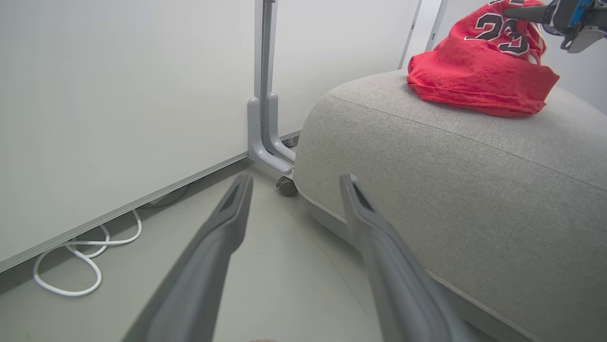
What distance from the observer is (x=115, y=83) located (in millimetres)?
374

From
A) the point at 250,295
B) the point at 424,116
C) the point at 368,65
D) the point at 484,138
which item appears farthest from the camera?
the point at 368,65

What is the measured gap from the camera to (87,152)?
1.245 feet

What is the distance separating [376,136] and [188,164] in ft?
1.438

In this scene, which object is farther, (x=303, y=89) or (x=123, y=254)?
(x=303, y=89)

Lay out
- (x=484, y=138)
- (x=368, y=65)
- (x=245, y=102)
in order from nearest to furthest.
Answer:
(x=484, y=138) < (x=245, y=102) < (x=368, y=65)

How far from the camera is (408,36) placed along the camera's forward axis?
1251 mm

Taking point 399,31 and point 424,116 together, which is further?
point 399,31

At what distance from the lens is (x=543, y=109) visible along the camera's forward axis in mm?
338

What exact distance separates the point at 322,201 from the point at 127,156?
386 millimetres

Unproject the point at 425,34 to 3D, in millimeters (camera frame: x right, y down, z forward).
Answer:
(651, -691, 1216)

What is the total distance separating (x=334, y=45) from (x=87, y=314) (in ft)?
3.055

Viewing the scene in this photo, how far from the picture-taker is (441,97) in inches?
13.11

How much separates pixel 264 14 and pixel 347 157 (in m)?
0.422

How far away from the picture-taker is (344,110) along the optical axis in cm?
39.3

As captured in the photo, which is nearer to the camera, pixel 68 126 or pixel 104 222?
pixel 68 126

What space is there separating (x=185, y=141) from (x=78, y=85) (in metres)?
0.212

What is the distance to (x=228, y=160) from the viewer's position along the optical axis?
659 mm

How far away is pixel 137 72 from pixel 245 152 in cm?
35.2

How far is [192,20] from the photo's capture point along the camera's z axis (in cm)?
43.0

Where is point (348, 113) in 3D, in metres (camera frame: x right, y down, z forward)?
(0.076, -0.084, 0.387)

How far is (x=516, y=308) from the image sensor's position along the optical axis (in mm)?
294

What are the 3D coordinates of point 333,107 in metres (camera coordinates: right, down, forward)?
(0.053, -0.100, 0.410)
